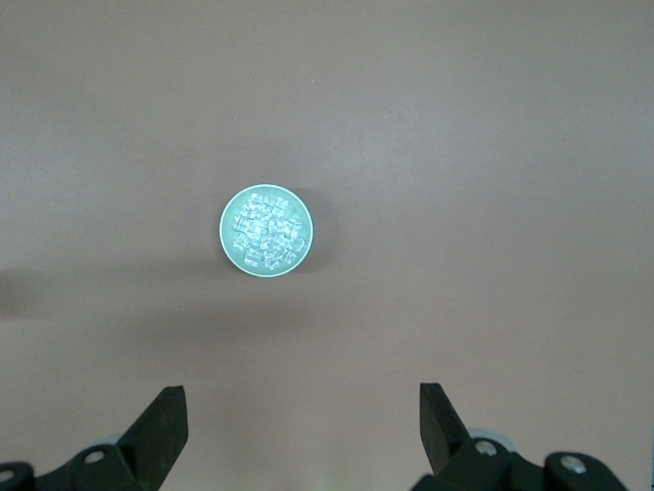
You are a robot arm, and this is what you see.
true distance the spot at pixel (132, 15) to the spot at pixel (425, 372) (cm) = 72.0
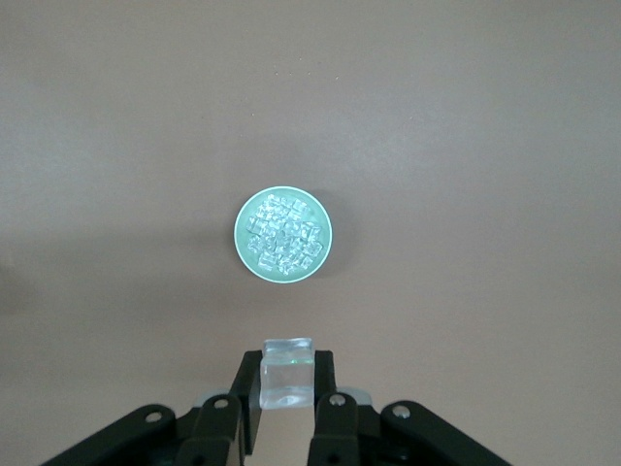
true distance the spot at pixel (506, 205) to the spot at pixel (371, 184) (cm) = 20.7
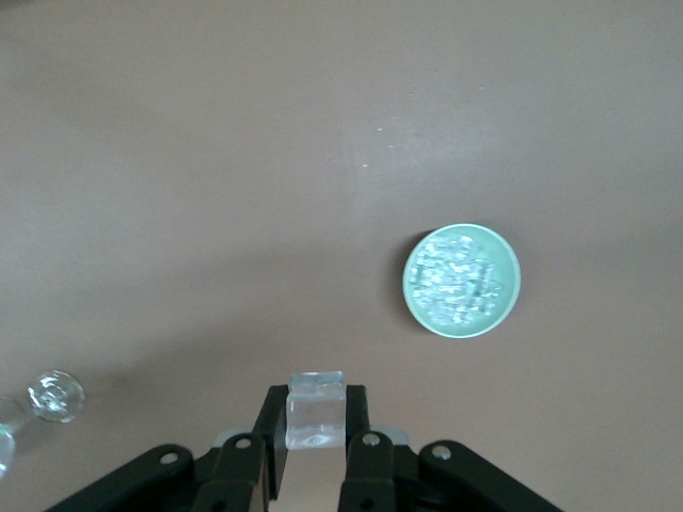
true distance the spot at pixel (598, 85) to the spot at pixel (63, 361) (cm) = 76.1
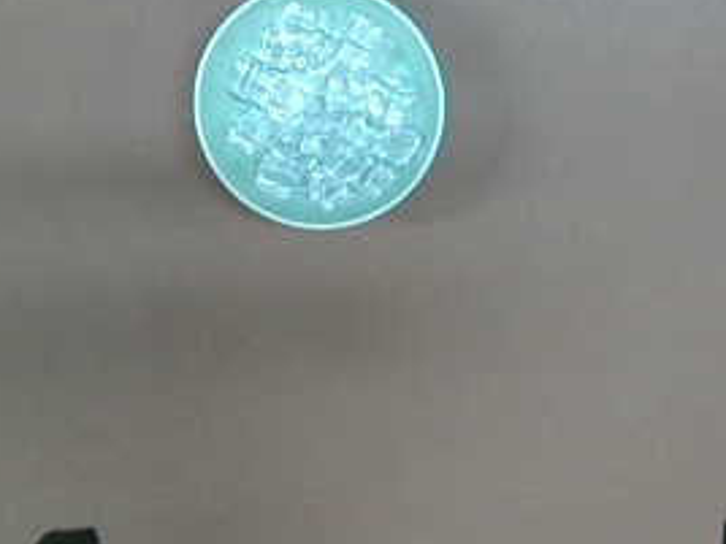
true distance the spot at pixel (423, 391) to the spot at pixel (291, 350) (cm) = 8.5
